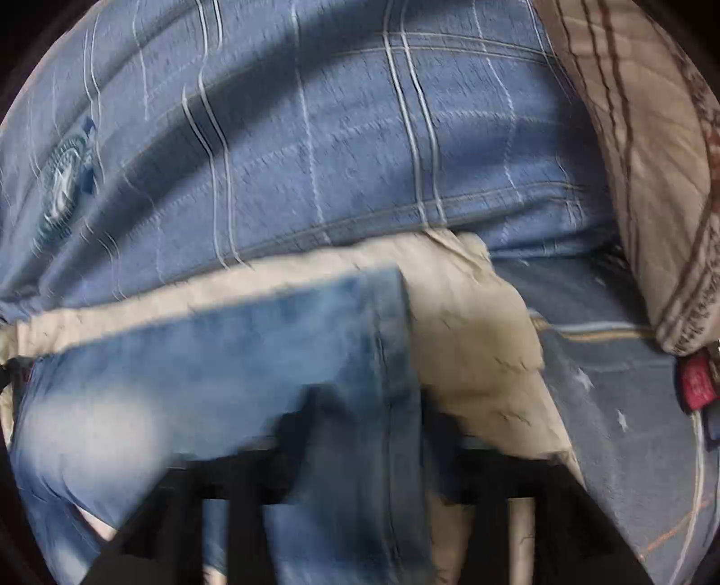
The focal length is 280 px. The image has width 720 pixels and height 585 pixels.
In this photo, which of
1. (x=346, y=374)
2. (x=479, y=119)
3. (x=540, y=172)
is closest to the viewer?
(x=346, y=374)

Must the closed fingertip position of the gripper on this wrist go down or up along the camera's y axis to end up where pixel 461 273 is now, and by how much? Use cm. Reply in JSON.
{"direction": "up", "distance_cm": 6.3}

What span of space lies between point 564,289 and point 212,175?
317mm

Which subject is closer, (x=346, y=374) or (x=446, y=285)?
(x=346, y=374)

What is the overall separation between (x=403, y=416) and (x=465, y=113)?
0.203 meters

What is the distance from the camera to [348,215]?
0.182 metres

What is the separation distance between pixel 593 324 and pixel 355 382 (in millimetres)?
204

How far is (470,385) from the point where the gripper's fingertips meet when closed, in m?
0.056

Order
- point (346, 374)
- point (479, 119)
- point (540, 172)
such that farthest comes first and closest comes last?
1. point (540, 172)
2. point (479, 119)
3. point (346, 374)

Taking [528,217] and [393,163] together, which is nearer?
[393,163]

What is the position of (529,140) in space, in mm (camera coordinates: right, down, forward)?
(136, -144, 161)

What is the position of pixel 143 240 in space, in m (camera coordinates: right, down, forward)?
(-0.204, -0.071, 0.190)

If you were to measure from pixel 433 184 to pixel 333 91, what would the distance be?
4.05 inches

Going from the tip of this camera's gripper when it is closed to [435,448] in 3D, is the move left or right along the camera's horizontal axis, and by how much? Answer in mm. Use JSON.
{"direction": "right", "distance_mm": 21}

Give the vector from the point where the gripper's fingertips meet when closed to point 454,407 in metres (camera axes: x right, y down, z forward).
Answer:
(0.047, 0.011, 0.006)

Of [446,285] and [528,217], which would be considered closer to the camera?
[446,285]

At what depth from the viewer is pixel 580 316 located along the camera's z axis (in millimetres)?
179

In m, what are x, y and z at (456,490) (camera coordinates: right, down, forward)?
(0.024, 0.045, 0.058)

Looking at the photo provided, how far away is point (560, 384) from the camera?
0.140m

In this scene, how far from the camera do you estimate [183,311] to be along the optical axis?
188 mm

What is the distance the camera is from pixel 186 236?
0.621 ft

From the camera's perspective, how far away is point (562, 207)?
19.2cm

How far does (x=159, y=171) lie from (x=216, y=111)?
0.069 m

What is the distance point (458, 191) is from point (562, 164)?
119mm

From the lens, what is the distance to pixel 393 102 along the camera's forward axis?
15.3 cm

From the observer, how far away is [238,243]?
18.9 cm

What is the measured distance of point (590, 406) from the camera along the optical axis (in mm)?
126
